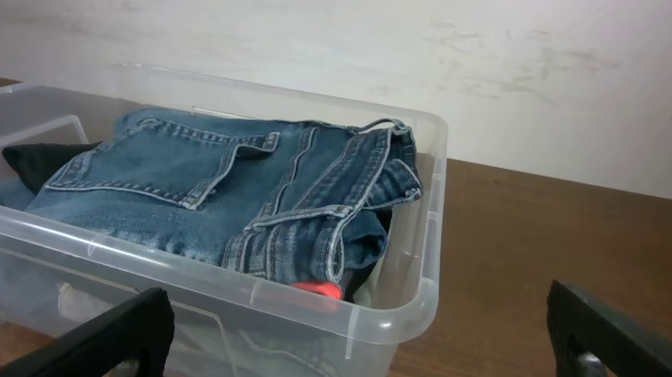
How much left-right adjustment before the fingers are lined up with the grey-blue cloth near (252, 196)? No need to be exact. Answer: Left by 65 mm
From the fingertips, how far forward (along the gripper axis) is the grey-blue cloth near (252, 196)? No need to be exact. Answer: 152 mm
From the wrist camera view, is the dark fabric near (36, 160) on the gripper's left side? Yes or no? Answer: Yes
How far forward until the jaws are level with the dark fabric near (36, 160)? No need to be exact. Answer: 211 mm
